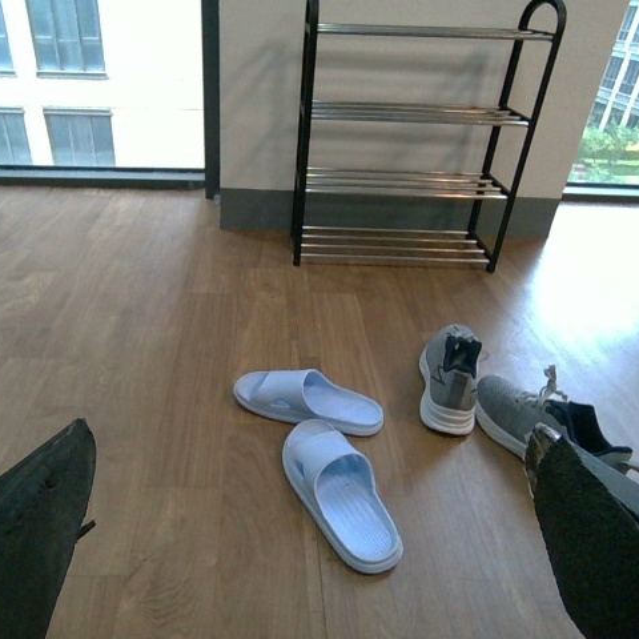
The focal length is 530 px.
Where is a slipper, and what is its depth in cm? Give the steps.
Position in the image: (330, 475)
Edge pixels: (298, 426), (391, 566)
Size in the image = sqrt((391 - 298)**2 + (566 - 426)**2) = 168 px
True size ~ 21.9 cm
Distance from the camera = focal length * true size / size in the image = 530 * 21.9 / 168 = 69.1 cm
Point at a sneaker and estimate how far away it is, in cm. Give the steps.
Position in the image: (449, 358)
Edge pixels: (442, 432), (453, 324)
Size in the image = sqrt((453 - 442)**2 + (432 - 324)**2) = 109 px
True size ~ 17.2 cm
Distance from the camera = focal length * true size / size in the image = 530 * 17.2 / 109 = 83.6 cm
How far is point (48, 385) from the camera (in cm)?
90.0
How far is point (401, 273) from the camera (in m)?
1.277
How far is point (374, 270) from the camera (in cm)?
128.8
